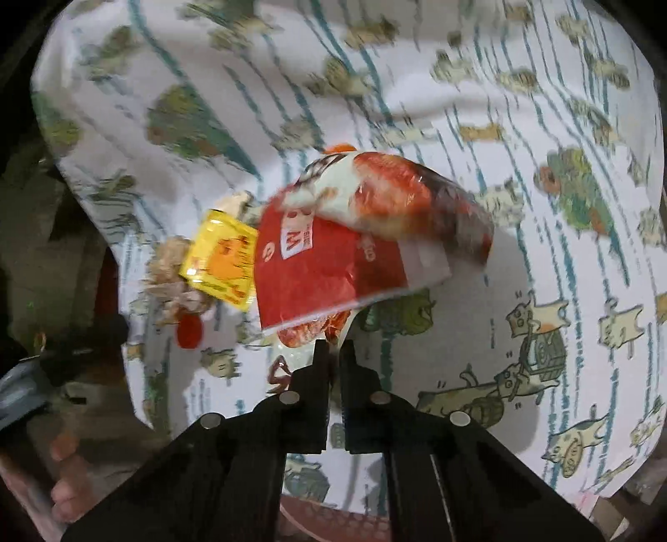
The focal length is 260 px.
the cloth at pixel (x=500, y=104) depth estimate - 0.135 m
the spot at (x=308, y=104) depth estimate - 0.158 m
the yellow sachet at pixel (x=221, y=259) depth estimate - 0.171 m
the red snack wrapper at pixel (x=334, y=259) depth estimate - 0.122 m
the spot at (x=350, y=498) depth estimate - 0.118 m
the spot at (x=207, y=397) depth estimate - 0.175 m
